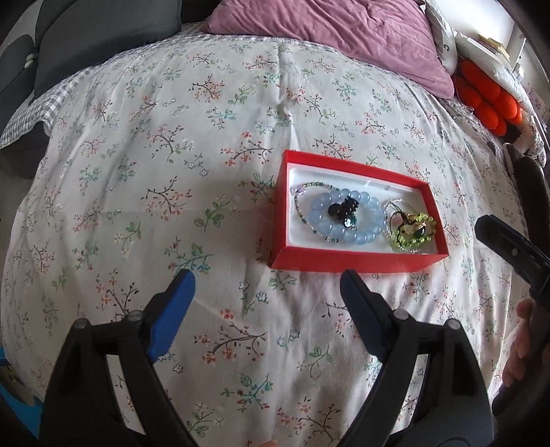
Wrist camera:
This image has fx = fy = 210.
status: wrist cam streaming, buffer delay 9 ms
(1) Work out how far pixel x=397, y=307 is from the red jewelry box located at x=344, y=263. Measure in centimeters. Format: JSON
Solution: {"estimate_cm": 9.6}
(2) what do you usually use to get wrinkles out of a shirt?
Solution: an iron
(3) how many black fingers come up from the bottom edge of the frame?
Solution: two
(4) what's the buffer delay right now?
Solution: 9 ms
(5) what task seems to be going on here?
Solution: It looks like small accessories are being put into or taken out of a box with grippers.
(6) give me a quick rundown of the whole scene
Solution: An open red box with a white interior sits on a floral bedsheet, holding blue beaded loops, a small black clip and a few other bracelet-like pieces. Two black gripper fingers reach in from the bottom, and another black gripper with a hand near it shows at the right edge. Pillows and a ribbed orange object are along the top.
